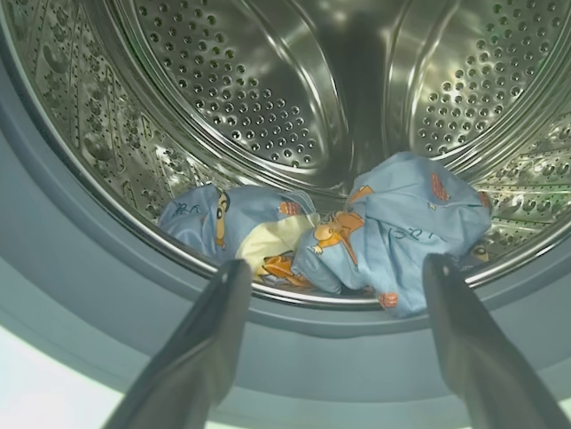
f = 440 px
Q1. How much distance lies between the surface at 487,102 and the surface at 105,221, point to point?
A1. 36.7 cm

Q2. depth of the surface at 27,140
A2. 17.9 cm

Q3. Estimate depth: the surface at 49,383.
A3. 17.5 cm

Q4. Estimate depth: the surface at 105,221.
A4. 20.5 cm

